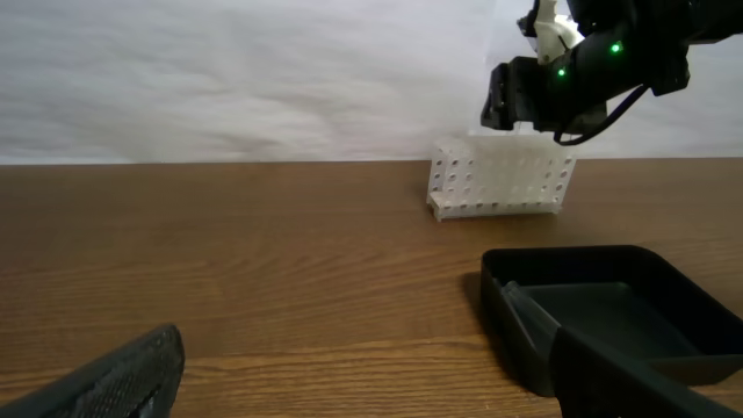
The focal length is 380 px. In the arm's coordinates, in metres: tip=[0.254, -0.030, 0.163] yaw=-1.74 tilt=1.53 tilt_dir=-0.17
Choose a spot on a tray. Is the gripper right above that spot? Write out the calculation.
Tray: at (604, 308)
Where the gripper would land: below the picture
Offset right in the picture ≈ 0.233 m
Offset up in the picture ≈ 0.206 m
Picture right, in the arm's axes = (cos(yaw), sin(yaw)) = (cos(-1.74), sin(-1.74)) = (-0.168, -0.986)
Picture up, in the arm's axes = (-sin(yaw), cos(yaw)) = (0.986, -0.168)
Move = offset right * picture right + offset up * picture up = 0.233 * (-0.168, -0.986) + 0.206 * (0.986, -0.168) = (0.164, -0.264) m
Target = tip + move = (0.254, -0.030) + (0.164, -0.264) = (0.418, -0.294) m
Distance to move = sqrt(0.164^2 + (-0.264)^2) = 0.311 m
Lined up (within 0.02 m)? 0.311 >= 0.02, so no
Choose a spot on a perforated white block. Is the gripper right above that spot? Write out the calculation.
Perforated white block: at (500, 181)
Where the gripper would land: below the picture
Offset right in the picture ≈ 0.169 m
Offset up in the picture ≈ 0.374 m
Picture right, in the arm's axes = (cos(yaw), sin(yaw)) = (cos(-1.74), sin(-1.74)) = (-0.168, -0.986)
Picture up, in the arm's axes = (-sin(yaw), cos(yaw)) = (0.986, -0.168)
Move = offset right * picture right + offset up * picture up = 0.169 * (-0.168, -0.986) + 0.374 * (0.986, -0.168) = (0.340, -0.229) m
Target = tip + move = (0.254, -0.030) + (0.340, -0.229) = (0.594, -0.259) m
Distance to move = sqrt(0.340^2 + (-0.229)^2) = 0.410 m
Lined up (within 0.02 m)? 0.410 >= 0.02, so no
